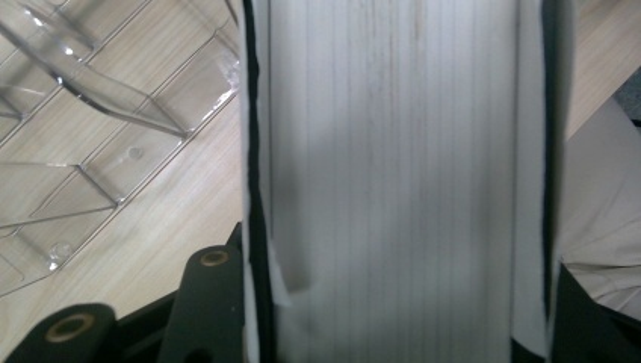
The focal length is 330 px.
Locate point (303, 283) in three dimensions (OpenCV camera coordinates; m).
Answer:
(-0.004, 0.021, 0.067)

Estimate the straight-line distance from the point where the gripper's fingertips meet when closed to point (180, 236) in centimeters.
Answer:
20.6

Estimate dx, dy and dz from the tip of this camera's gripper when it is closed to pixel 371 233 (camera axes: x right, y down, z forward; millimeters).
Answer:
(0, 3, -48)

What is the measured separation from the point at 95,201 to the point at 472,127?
0.294 meters

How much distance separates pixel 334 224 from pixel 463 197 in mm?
26

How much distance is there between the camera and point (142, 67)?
10.43 inches

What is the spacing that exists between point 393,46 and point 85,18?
29.8 cm

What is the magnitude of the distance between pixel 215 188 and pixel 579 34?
0.344 metres

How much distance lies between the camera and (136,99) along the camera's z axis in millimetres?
264

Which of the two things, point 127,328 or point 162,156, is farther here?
point 162,156

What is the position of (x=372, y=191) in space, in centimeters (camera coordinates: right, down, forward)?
(1.0, 0.2, 6.5)

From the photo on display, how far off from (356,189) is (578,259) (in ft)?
1.388

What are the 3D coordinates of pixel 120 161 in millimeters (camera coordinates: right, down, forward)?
(-163, -17, 265)

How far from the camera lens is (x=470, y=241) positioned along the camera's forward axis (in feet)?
0.210

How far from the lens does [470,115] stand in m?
0.063

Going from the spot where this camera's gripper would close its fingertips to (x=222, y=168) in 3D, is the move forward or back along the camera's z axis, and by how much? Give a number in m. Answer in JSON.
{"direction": "forward", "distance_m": 0.160}

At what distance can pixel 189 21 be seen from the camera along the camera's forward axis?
0.267m

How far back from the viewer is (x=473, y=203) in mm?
64

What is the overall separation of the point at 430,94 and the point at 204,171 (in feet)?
0.788

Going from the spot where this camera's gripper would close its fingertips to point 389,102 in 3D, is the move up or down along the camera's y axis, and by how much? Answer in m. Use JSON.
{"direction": "up", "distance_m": 0.023}

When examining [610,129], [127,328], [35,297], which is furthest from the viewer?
[610,129]

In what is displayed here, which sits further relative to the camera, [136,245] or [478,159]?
[136,245]

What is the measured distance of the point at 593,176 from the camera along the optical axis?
0.352 m

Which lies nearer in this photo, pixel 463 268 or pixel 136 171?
pixel 463 268

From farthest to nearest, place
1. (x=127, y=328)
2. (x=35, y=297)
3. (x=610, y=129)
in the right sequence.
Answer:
(x=610, y=129), (x=35, y=297), (x=127, y=328)

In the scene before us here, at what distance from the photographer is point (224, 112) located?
0.272 meters

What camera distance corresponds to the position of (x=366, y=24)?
64 millimetres
